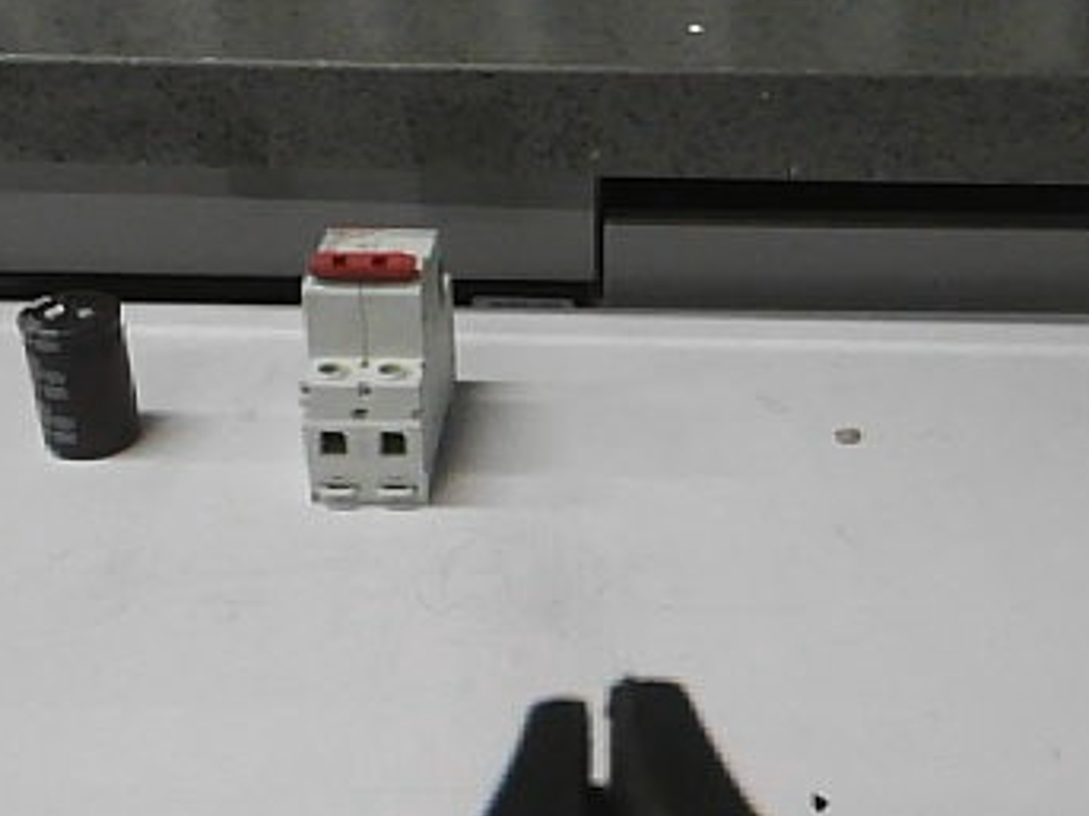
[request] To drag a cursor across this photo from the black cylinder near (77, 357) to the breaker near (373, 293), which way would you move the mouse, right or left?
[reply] right
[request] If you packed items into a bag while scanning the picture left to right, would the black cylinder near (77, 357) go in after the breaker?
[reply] no
